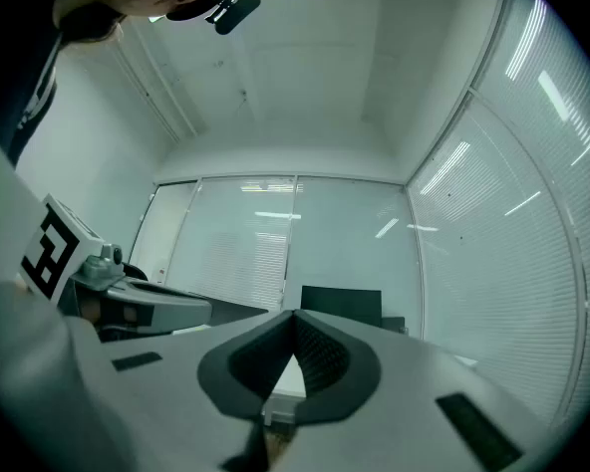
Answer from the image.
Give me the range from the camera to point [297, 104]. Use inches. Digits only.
76.0
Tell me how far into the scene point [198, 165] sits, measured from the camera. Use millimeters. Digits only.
1887
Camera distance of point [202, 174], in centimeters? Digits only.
178.6
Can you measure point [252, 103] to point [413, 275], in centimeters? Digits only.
314.5
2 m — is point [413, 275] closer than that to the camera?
yes
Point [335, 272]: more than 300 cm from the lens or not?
no
